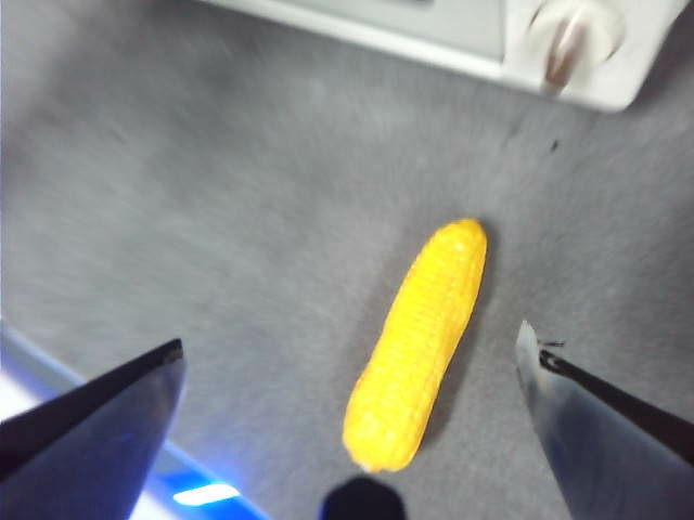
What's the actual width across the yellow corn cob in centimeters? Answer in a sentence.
The yellow corn cob has a width of 3.6 cm.
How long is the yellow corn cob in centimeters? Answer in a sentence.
The real-world length of the yellow corn cob comes to approximately 13.5 cm.
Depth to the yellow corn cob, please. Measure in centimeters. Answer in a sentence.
The camera is separated from the yellow corn cob by 22.4 cm.
